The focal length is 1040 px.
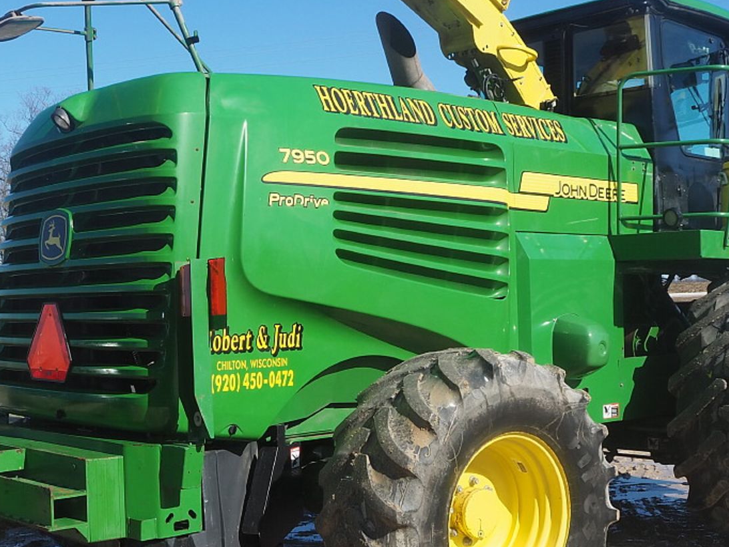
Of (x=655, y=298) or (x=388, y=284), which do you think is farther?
(x=655, y=298)

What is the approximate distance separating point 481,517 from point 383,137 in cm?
187

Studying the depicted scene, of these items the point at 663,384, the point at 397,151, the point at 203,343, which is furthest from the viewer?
the point at 663,384

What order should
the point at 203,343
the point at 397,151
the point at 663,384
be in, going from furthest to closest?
the point at 663,384
the point at 397,151
the point at 203,343

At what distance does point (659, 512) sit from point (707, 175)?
8.05ft

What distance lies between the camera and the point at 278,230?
15.2 feet

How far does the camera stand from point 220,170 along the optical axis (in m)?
4.53

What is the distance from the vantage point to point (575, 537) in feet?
16.0

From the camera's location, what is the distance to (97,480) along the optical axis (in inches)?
168

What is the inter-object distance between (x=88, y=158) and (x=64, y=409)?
1.21 meters

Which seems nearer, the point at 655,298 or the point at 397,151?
the point at 397,151

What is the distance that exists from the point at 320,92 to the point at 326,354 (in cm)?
125

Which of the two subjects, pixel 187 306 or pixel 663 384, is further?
pixel 663 384

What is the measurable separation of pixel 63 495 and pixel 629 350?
3844mm

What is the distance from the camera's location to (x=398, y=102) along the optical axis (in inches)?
207

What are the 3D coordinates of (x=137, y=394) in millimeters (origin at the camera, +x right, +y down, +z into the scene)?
(-1003, 535, 4545)

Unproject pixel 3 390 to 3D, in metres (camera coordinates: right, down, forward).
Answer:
(-1.91, 0.62, 5.39)

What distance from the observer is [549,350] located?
5.87m

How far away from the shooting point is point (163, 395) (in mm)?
4458

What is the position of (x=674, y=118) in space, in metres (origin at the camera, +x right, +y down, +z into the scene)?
(2.03, -1.02, 7.03)

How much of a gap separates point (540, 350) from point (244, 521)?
204cm

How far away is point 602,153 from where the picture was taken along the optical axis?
652 cm

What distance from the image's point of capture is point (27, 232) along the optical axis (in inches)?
208
